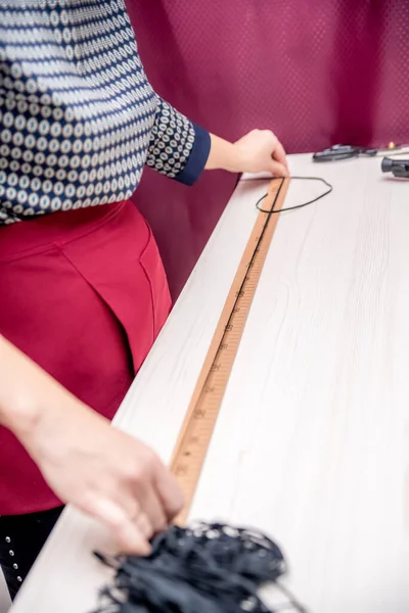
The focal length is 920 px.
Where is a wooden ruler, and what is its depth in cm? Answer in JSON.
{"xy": [223, 350], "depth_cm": 143.7}
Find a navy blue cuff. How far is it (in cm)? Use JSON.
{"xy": [195, 157], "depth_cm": 179.4}
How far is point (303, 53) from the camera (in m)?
1.99
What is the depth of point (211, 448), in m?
1.28
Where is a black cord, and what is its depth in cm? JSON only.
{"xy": [297, 205], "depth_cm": 184.5}
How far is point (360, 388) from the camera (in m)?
1.31
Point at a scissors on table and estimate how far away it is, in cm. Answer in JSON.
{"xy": [343, 152], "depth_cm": 201.3}
